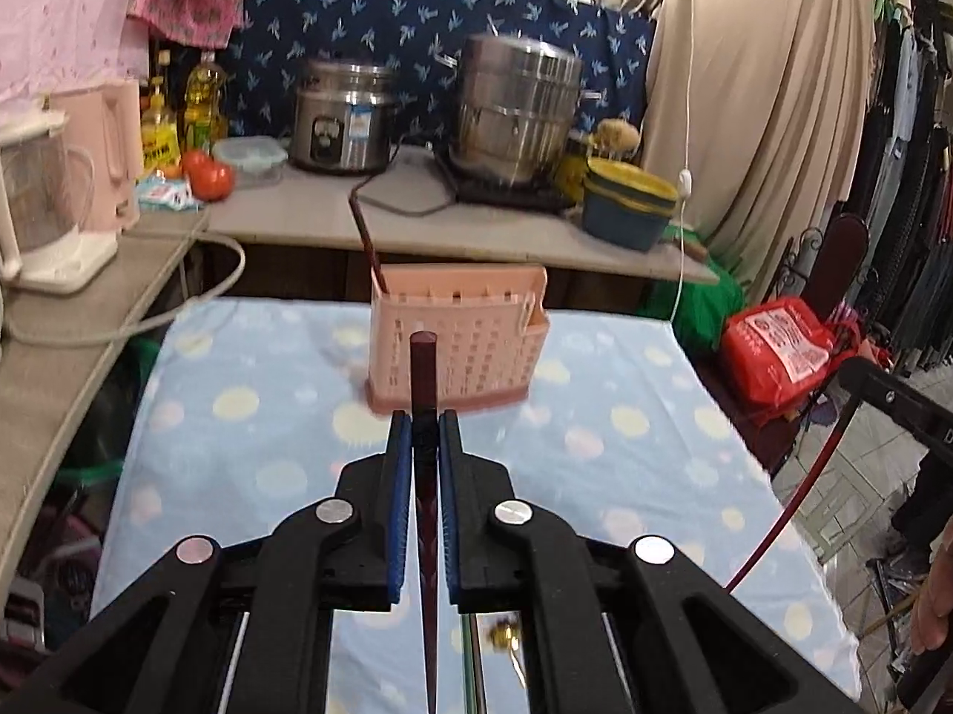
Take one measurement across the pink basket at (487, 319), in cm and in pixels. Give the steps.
True span ≈ 15.3 cm
Opposite edges: (458, 265), (458, 408)
Apparent span = 408 − 265 = 143 px
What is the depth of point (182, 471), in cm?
36.6
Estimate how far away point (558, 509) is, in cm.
38.8
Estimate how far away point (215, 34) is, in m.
0.93
